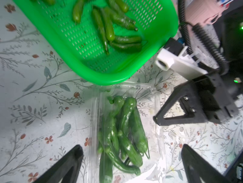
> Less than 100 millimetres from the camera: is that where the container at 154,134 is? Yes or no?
No
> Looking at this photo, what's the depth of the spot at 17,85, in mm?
Roughly 203 millimetres
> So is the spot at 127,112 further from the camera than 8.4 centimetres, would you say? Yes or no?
Yes
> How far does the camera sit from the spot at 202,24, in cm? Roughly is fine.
Roughly 33 centimetres
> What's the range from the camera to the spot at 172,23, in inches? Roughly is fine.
Roughly 9 inches
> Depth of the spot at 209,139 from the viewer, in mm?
Roughly 311 millimetres
